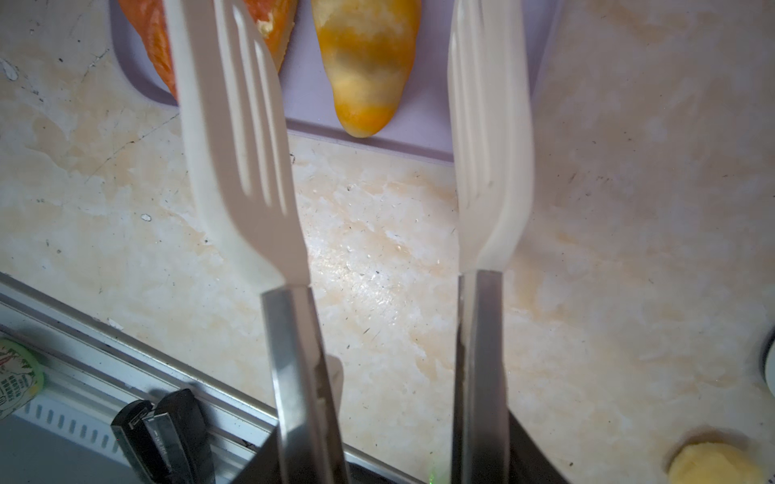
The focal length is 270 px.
<question>Sideways, where's the lilac tray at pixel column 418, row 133 compared to the fingertips?</question>
<answer>20 mm right</answer>
<question>In the wrist cam view, is the lilac tray up or down from where the gripper points, and by how much?</question>
<answer>63 mm up</answer>
<question>Distance from the jaw tips to the lilac tray along the approach axis?</question>
<answer>132 mm</answer>
